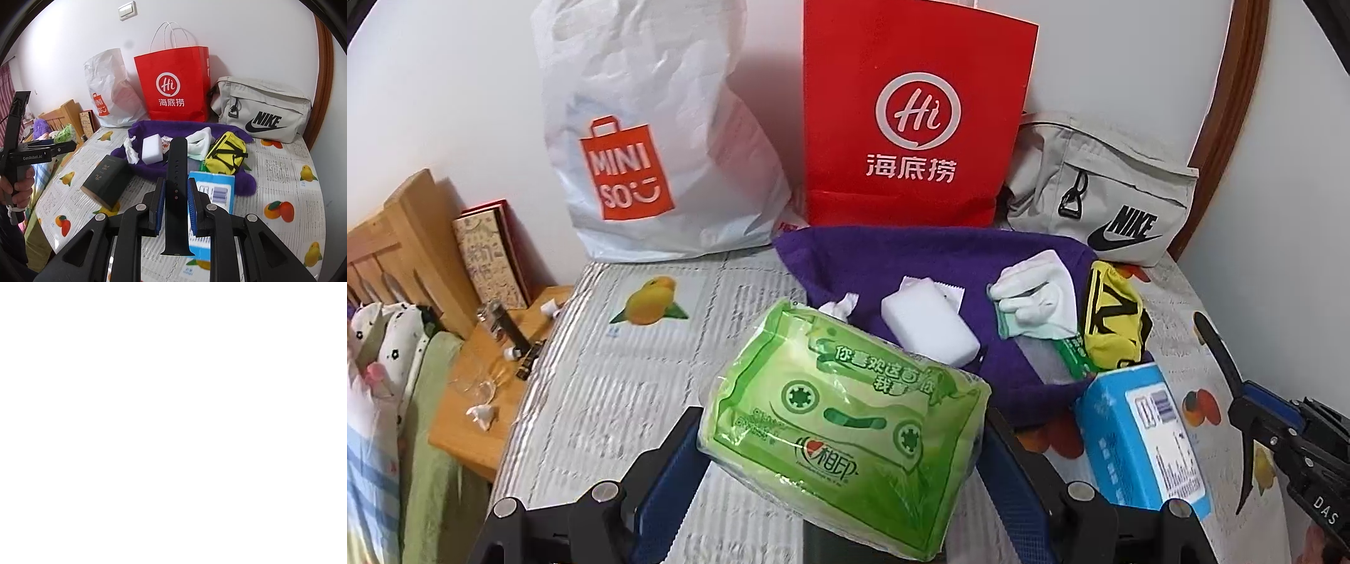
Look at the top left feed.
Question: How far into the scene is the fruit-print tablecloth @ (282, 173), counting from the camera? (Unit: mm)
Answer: 271 mm or so.

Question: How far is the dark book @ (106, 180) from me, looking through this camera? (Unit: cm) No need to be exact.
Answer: 26 cm from the camera.

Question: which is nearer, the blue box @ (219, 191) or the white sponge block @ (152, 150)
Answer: The blue box is in front.

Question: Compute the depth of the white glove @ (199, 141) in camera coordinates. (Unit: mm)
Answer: Approximately 350 mm.

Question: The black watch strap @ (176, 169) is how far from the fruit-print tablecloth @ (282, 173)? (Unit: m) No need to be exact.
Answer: Around 0.32 m.

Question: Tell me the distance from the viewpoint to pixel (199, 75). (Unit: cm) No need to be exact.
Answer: 35 cm.

